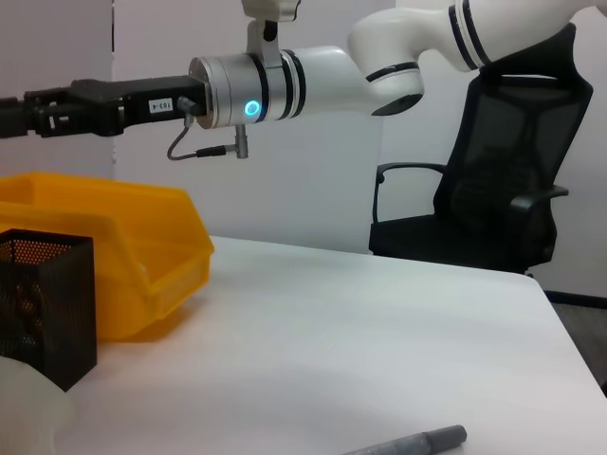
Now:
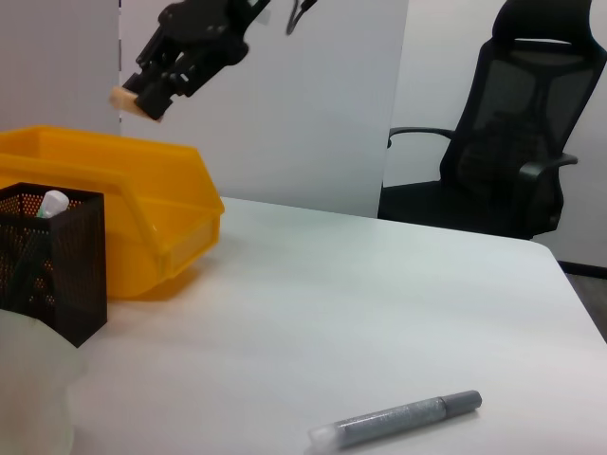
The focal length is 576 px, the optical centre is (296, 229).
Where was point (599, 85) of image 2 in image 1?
[587, 118]
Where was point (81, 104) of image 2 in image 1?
[75, 149]
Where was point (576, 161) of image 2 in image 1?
[566, 193]
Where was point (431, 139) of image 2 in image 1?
[423, 174]
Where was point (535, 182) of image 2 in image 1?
[526, 214]
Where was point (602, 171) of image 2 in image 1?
[594, 201]
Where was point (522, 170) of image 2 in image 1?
[513, 202]
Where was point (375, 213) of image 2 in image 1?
[365, 249]
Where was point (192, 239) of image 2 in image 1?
[181, 280]
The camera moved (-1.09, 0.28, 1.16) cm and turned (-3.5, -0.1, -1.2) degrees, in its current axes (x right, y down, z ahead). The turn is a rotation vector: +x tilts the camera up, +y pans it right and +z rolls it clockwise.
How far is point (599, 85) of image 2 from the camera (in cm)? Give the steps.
Match in image 1: (587, 118)
Lens distortion: small
With the camera's turn undone = (587, 118) rotated by (3.5, 0.1, 1.2) degrees = (595, 87)
Parallax in x = 595 - 599 = -4 px, too small to triangulate
Depth by eye: about 249.3 cm
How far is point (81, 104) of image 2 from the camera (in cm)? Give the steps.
Match in image 1: (75, 149)
Lens distortion: small
With the camera's turn undone = (75, 149) rotated by (3.5, 0.1, 1.2) degrees = (76, 108)
Parallax in x = 76 - 81 = -5 px, too small to triangulate
Depth by eye: about 76.2 cm
